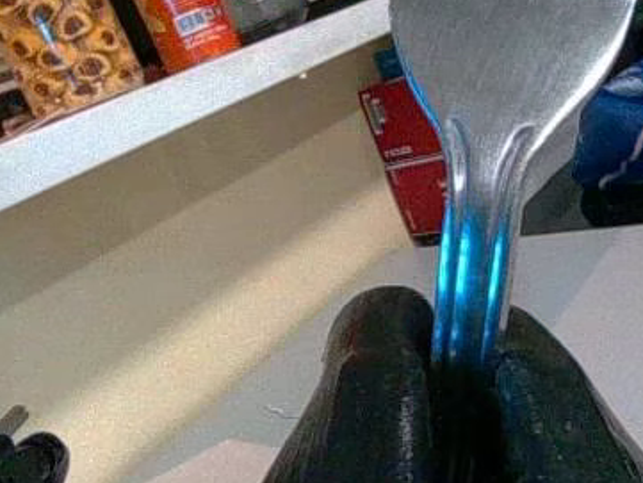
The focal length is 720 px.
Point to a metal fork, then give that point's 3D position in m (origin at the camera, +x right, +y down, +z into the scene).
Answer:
(519, 9), at (0.026, -0.031, 0.093)

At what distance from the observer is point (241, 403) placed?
2.384 ft

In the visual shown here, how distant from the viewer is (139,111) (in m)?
0.492

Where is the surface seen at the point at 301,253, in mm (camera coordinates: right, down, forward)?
(-22, 16, 858)

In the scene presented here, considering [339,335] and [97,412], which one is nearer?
[339,335]

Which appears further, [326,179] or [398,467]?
[326,179]

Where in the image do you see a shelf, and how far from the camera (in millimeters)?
(155, 107), 500 millimeters

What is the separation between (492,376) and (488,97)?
0.037 meters

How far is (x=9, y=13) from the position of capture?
548mm

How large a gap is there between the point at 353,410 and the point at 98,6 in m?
0.569

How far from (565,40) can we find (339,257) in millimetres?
805

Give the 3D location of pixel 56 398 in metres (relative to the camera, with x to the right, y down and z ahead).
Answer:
(-0.234, 0.140, 0.649)

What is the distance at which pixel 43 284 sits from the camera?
64.9cm

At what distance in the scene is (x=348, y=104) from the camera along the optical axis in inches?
36.31

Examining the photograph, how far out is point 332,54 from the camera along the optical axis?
62.9 centimetres

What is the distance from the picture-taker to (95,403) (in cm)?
67.5

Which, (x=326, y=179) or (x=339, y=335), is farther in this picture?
(x=326, y=179)

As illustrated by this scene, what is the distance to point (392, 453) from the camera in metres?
0.061

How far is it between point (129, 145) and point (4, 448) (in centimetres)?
36.1
